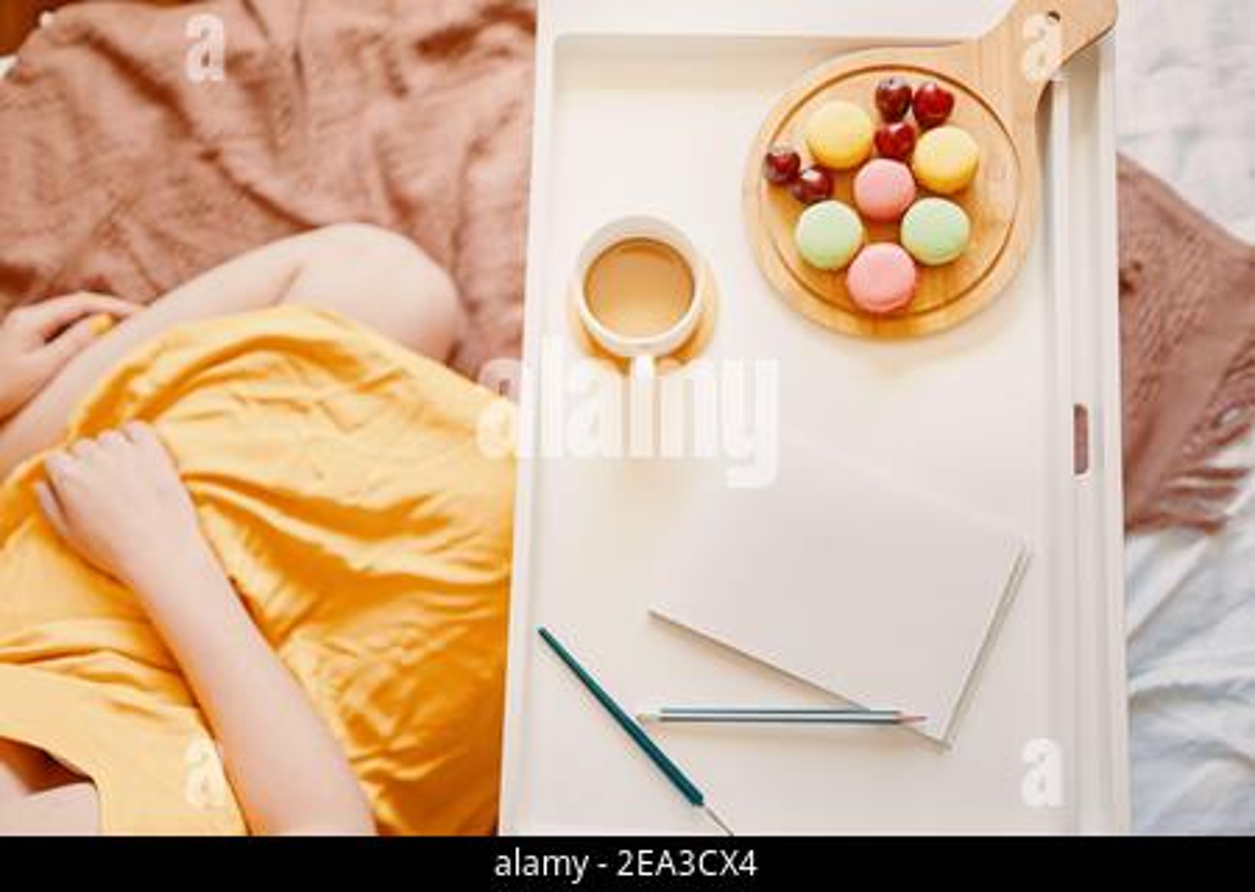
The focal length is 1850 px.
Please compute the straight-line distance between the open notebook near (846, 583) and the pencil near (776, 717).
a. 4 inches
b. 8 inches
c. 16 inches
a

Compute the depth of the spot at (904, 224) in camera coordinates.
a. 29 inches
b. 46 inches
b

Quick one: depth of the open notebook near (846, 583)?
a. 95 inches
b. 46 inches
b

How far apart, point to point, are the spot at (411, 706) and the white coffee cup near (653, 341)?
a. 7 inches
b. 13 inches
b

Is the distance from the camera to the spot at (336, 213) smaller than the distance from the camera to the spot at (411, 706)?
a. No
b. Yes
a

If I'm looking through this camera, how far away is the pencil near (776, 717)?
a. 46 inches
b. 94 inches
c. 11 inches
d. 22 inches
a

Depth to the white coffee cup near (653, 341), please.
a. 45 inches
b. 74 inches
a

